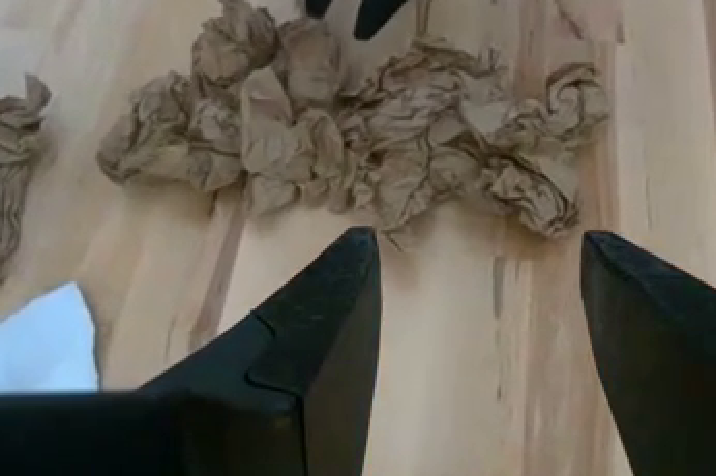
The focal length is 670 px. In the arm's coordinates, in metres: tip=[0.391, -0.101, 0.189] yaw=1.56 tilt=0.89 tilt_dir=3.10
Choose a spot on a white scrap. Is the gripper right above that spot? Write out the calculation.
White scrap: at (36, 344)
Going straight down, the gripper lands at: (440, 434)
Error right in the picture ≈ -0.169 m
Error up in the picture ≈ 0.033 m
Picture right, in the arm's axes = (cos(yaw), sin(yaw)) = (cos(1.56), sin(1.56)) = (0.011, 1.000)
Picture up, in the arm's axes = (-sin(yaw), cos(yaw)) = (-1.000, 0.011)
Move = error right × picture right + error up × picture up = -0.169 × (0.011, 1.000) + 0.033 × (-1.000, 0.011) = (-0.035, -0.169) m
New position = tip + move = (0.391, -0.101) + (-0.035, -0.169) = (0.356, -0.270) m
Length of the move = √((-0.035)² + (-0.169)²) = 0.173 m
Lined up (within 0.02 m)? 0.173 ≥ 0.02, so no
